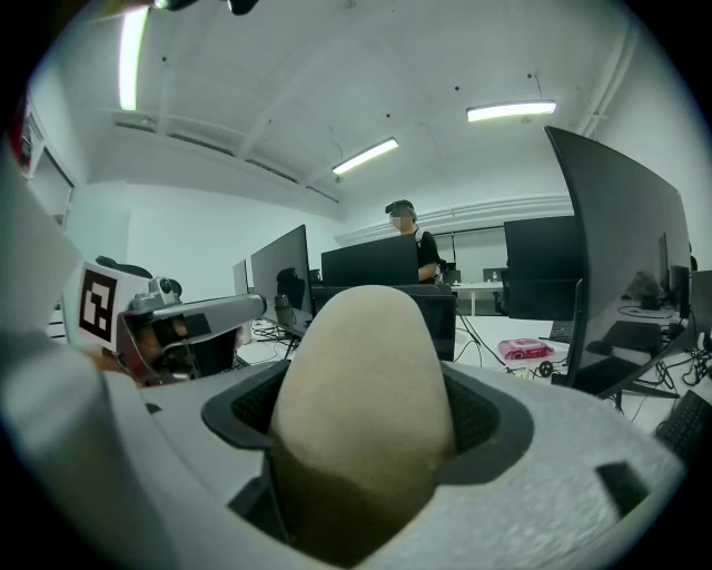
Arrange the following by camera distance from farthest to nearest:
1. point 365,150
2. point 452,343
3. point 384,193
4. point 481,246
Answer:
point 384,193 → point 481,246 → point 365,150 → point 452,343

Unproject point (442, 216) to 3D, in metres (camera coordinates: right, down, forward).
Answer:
(1.536, -1.173, 2.744)

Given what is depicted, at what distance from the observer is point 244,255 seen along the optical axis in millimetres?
2470

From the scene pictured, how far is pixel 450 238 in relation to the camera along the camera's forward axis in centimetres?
309.6

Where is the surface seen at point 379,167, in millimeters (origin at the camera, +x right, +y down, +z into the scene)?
(477, -2415, 3152)

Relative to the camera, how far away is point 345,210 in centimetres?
433.0

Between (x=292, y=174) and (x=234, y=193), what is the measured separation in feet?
4.799

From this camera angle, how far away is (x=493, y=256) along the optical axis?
2.598 m

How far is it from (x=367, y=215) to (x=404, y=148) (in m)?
1.710

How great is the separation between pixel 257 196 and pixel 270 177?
55.2 centimetres

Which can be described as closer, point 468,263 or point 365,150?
point 365,150

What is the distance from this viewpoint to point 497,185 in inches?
84.06

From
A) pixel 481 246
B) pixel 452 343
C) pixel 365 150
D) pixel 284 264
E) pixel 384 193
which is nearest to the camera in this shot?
pixel 452 343

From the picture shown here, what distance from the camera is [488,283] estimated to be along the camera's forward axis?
2418mm

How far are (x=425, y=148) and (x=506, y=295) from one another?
9.185 feet

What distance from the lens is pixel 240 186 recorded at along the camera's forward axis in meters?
2.441

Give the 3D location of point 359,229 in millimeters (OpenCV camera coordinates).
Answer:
(57, -1183, 3764)

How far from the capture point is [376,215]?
375.4cm

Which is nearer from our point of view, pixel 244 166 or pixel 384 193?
pixel 244 166

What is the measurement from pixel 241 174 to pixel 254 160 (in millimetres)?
417

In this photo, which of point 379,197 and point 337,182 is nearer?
point 337,182

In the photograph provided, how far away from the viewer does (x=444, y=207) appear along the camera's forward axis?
2617mm

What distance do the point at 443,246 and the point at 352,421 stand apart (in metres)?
3.692
